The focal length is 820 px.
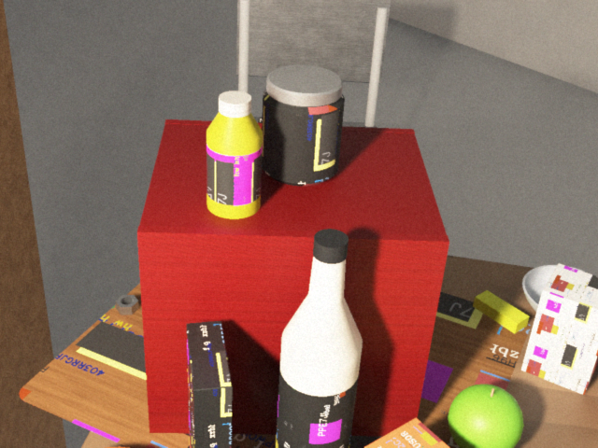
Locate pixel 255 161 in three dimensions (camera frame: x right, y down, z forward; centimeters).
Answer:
(-4.1, -5.9, 77.5)

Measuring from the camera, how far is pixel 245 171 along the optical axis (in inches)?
30.43

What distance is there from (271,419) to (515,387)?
12.22 inches

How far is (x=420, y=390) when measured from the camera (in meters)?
0.89

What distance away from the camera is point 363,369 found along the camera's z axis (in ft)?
2.85

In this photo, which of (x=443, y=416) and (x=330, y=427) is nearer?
(x=330, y=427)

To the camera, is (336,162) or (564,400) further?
(564,400)

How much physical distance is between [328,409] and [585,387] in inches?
15.23

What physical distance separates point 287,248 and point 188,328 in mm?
122

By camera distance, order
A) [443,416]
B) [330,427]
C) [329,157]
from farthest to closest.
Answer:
[443,416] > [329,157] > [330,427]

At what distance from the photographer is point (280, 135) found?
0.83 metres

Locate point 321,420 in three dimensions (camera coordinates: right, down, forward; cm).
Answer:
(2.2, 18.6, 78.2)

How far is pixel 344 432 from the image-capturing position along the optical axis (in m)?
0.81

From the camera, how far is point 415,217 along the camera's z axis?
81.8 cm

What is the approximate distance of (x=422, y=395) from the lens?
3.230 feet

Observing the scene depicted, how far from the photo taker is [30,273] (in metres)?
1.38

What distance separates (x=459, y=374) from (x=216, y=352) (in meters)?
0.38
